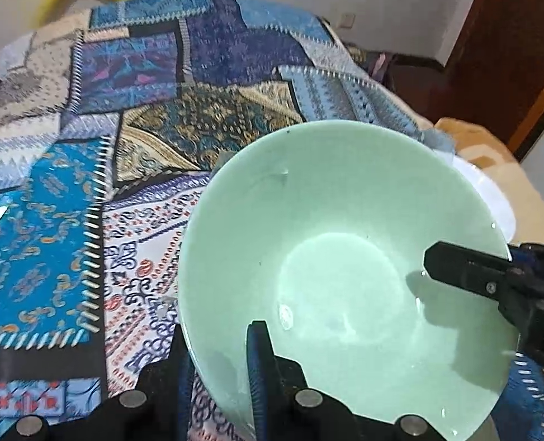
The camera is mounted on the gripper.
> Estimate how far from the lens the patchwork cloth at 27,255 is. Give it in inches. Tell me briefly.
The patchwork cloth at 27,255 sits about 9.9 in away.
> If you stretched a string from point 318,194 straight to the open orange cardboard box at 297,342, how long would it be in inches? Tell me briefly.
I can't spot any open orange cardboard box.
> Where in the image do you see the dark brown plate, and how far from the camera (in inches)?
This photo doesn't show any dark brown plate.
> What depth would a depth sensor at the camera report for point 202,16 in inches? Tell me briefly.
22.3 in, roughly.
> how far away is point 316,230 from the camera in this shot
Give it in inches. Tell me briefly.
Roughly 6.5 in.
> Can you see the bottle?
no
